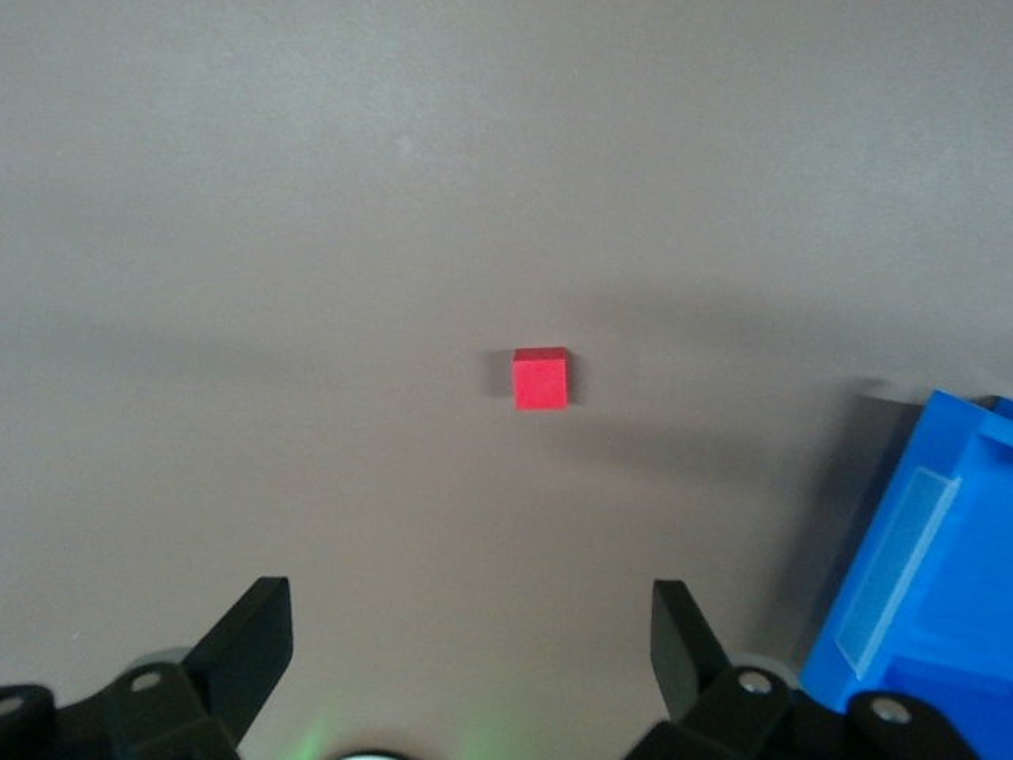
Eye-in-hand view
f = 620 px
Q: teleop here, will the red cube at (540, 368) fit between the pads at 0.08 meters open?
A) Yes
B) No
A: A
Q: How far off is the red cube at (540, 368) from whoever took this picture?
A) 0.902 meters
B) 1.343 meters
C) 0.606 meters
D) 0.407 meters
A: D
